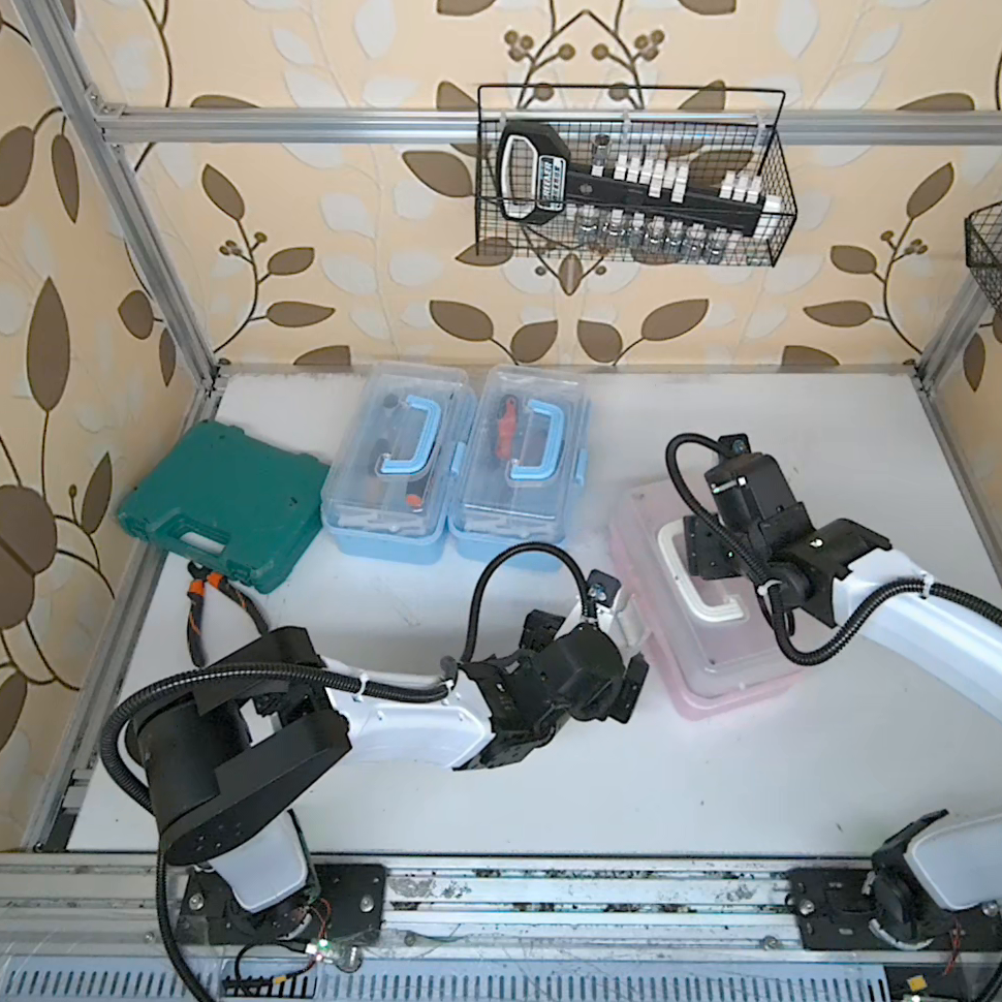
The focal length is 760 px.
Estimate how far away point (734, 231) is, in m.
0.871
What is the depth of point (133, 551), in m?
1.073
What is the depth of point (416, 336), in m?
1.216
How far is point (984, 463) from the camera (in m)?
1.159
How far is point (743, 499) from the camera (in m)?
0.677
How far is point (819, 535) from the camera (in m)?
0.635
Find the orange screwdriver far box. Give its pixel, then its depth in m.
(505, 429), 1.050 m
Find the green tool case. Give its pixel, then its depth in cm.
(256, 503), 100.3 cm
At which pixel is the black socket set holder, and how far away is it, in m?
(536, 177), 0.871 m
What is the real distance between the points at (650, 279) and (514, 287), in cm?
20.2
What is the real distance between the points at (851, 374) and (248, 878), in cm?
108.0
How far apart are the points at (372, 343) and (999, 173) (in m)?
0.915
